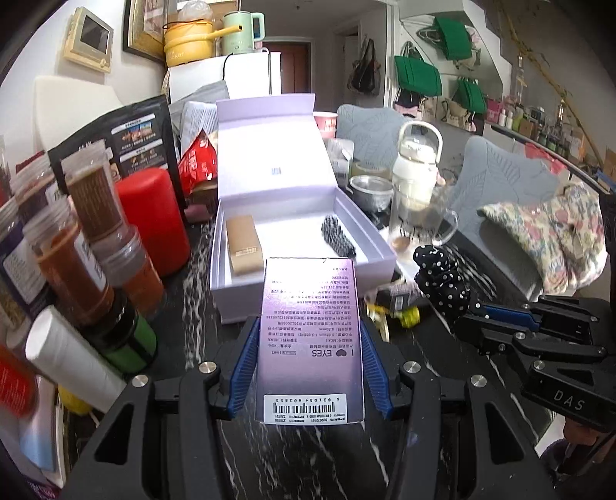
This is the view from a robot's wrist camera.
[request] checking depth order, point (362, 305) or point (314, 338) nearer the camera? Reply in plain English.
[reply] Going with point (314, 338).
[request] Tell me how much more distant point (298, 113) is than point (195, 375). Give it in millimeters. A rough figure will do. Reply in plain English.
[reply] Roughly 409mm farther from the camera.
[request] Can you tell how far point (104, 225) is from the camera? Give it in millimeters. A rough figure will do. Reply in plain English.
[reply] Roughly 186mm from the viewpoint.
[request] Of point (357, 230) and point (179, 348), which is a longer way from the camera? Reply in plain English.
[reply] It would be point (357, 230).
